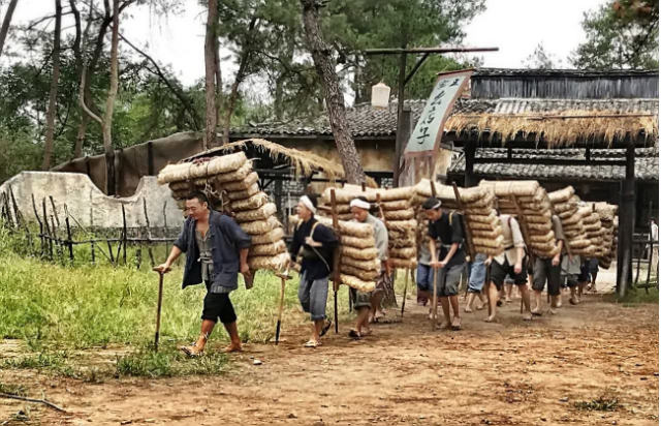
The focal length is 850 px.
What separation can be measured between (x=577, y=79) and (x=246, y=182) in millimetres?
18759

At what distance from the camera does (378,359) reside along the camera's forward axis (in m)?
8.28

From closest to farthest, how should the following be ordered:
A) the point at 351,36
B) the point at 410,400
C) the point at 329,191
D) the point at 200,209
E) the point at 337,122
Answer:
the point at 410,400 → the point at 200,209 → the point at 329,191 → the point at 337,122 → the point at 351,36

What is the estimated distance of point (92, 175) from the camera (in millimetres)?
21766

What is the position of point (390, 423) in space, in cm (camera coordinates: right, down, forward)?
(40, 138, 563)

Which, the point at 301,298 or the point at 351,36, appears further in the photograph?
the point at 351,36

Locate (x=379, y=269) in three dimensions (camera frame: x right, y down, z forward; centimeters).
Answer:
(54, 62, 945)

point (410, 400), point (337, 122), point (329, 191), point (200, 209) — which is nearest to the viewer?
point (410, 400)

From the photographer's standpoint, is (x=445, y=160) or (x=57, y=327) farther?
(x=445, y=160)

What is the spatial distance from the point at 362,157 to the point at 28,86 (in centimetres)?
1089

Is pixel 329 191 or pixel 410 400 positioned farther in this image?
pixel 329 191

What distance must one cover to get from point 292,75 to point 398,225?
10.2 m

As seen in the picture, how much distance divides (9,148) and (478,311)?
52.7 ft

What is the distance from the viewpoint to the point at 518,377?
7.29 meters

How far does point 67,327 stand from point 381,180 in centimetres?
1567

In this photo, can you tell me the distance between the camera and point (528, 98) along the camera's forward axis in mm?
24734

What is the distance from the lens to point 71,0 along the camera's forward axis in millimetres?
24094

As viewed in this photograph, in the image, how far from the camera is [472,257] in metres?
11.4

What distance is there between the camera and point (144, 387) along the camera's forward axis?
6.62m

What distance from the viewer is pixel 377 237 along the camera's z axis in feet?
33.0

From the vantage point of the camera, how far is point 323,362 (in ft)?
26.4

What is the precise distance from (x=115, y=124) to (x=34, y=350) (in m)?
23.1

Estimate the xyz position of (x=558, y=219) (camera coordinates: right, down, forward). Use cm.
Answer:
(342, 10, 1284)
